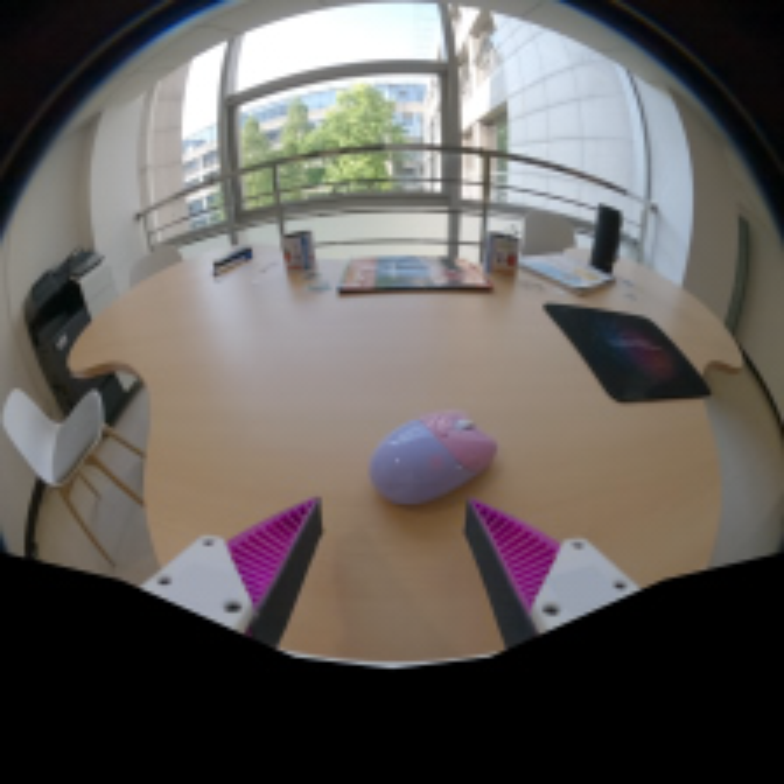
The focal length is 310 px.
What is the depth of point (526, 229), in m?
1.24
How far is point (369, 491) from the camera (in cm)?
22.4
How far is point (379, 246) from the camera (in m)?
1.83
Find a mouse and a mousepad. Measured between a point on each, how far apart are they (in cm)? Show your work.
Mouse: pixel (425, 460), depth ≈ 20.6 cm
Mousepad: pixel (631, 355), depth ≈ 35.8 cm
Offset across the image ≈ 35.8 cm
Depth offset = 35.8 - 20.6 = 15.2 cm
Distance = sqrt(offset across the image^2 + depth offset^2) = sqrt(35.8^2 + 15.2^2) = 38.9 cm
